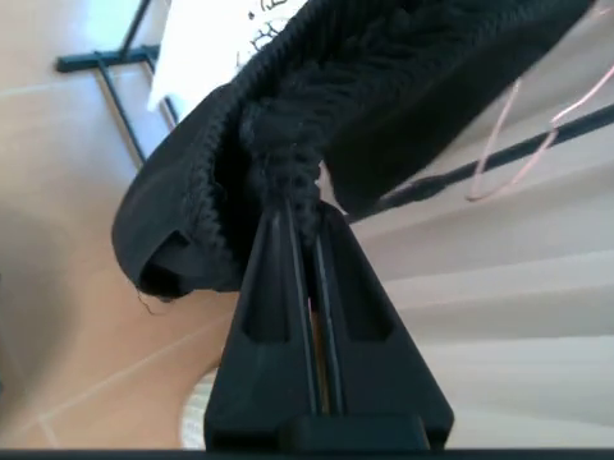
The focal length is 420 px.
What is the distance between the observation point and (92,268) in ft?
3.603

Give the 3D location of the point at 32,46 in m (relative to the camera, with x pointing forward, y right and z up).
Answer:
(1.132, -0.800, 0.537)

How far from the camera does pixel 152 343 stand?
1.147 metres

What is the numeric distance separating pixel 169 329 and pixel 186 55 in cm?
75.9

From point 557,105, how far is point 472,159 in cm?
16.5

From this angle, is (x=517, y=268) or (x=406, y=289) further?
(x=406, y=289)

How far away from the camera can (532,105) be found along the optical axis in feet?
2.355

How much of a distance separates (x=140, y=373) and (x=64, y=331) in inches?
9.09

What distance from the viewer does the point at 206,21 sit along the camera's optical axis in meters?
0.729

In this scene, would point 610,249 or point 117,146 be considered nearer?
point 610,249

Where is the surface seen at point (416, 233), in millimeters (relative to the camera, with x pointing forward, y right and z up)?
(1012, 254, -7)

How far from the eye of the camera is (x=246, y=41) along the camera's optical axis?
0.740 meters

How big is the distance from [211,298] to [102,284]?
0.326 metres

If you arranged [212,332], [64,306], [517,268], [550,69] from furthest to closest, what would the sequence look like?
[212,332] > [64,306] > [517,268] > [550,69]

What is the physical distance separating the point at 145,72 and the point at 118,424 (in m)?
1.074

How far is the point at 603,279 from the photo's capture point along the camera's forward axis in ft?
2.451

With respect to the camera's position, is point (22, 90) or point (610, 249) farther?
point (22, 90)

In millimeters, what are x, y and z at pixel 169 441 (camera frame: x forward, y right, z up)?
(1111, -380, -584)

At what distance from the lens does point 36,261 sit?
1.021 metres

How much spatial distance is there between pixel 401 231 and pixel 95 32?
112.1 cm

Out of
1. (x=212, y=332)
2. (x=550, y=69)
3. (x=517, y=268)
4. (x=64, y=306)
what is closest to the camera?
(x=550, y=69)

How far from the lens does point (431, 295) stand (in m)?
1.025

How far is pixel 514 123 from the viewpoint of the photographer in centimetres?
74.3
